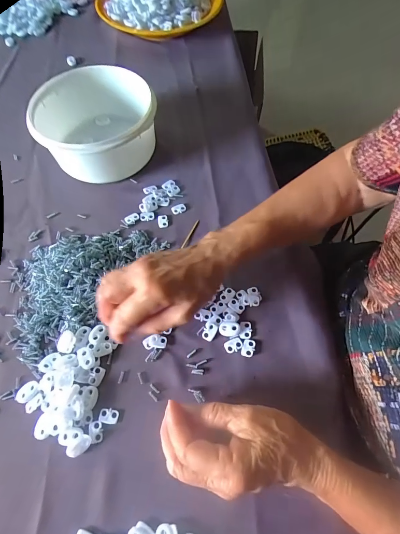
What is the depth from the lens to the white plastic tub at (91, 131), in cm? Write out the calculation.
Edge pixels: (26, 124), (154, 124)
True span across the view ≈ 17.8 cm
Span in pixels = 154 - 26 = 128 px
Focal length ≈ 300 px
Depth = focal length * true span / span in pixels = 300 * 17.8 / 128 = 41.7 cm
